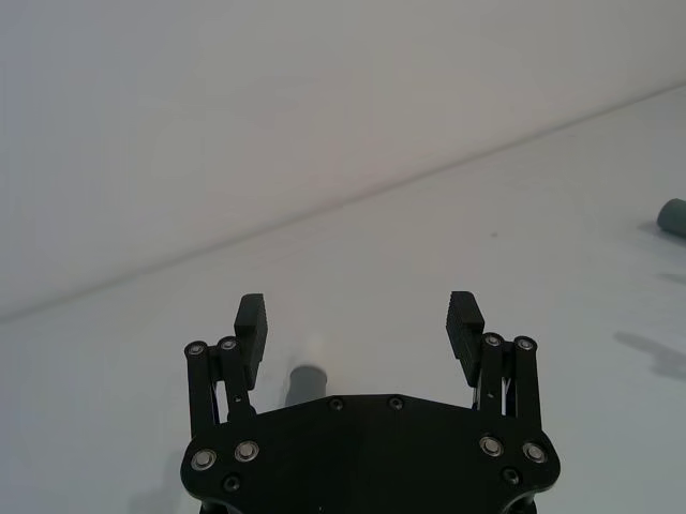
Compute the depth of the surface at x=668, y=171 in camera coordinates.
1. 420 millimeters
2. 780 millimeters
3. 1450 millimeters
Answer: 1.
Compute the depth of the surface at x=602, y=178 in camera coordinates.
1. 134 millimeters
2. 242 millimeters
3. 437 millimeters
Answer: 3.
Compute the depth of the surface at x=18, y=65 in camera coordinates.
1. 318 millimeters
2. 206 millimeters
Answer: 1.
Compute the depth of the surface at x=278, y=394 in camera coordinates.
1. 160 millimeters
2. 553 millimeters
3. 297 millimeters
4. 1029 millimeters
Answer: 3.
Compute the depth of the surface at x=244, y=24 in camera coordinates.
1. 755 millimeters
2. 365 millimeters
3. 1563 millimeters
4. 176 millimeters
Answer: 2.
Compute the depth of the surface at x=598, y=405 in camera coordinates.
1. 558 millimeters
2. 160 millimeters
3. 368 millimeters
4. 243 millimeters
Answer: 4.
